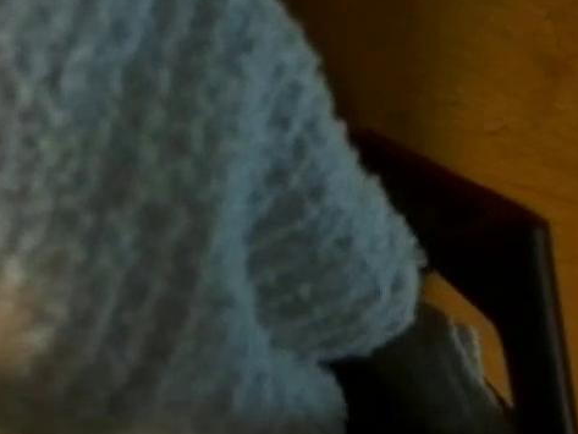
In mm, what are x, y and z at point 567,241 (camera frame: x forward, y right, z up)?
(266, 78, -8)

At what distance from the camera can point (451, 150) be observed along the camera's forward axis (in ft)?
0.85

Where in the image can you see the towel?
[50,161]

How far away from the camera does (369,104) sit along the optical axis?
253mm

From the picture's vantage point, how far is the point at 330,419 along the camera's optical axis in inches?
5.01

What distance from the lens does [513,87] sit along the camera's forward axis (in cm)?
25.6

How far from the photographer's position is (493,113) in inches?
10.11

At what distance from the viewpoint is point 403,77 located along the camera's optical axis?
9.95 inches

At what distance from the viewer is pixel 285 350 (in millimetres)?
128

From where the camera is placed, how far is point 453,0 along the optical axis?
0.25m
